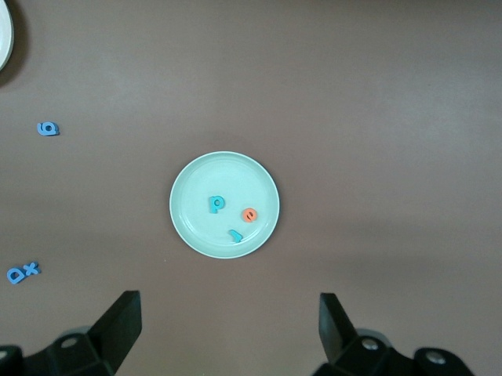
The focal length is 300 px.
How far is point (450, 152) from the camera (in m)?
0.553
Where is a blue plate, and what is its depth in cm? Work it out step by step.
Location: (216, 226)
Opposite edges: (186, 166), (263, 243)
Span in the image = sqrt((263 - 186)^2 + (243 - 166)^2) = 109 px
Actual span ≈ 19.8 cm
Depth = focal length * actual span / span in the image = 300 * 19.8 / 109 = 54.5 cm
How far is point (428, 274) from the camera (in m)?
0.589
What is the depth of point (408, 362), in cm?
10.1
